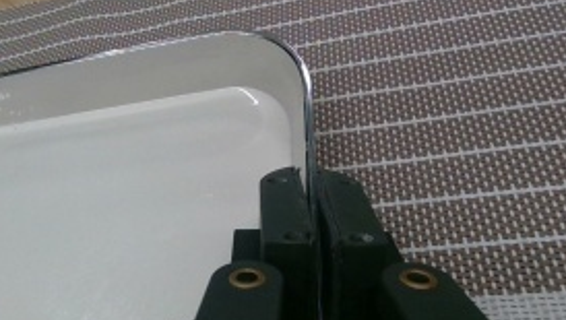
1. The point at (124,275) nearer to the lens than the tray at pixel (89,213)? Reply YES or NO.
YES
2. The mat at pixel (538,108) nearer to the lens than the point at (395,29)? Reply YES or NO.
YES
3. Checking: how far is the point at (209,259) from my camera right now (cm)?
9.9 centimeters
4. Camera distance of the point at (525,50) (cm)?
13.5 centimeters
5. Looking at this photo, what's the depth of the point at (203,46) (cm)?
13.4 centimeters
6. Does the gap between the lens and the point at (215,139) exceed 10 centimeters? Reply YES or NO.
YES
